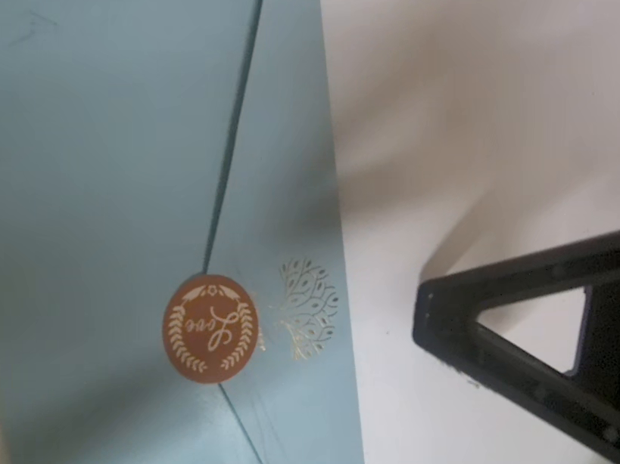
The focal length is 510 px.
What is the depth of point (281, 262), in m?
0.162
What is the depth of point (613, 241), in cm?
12.3
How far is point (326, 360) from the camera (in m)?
0.175
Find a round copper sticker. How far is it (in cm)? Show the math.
Pixel: (208, 326)
Edge pixels: (210, 275), (210, 383)
Size in the image = 383 − 275 = 108 px
True size ≈ 3.0 cm
Distance = focal length × true size ÷ size in the image = 510 × 3.0 ÷ 108 = 14.2 cm
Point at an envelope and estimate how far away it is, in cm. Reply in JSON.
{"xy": [123, 18], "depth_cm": 12.9}
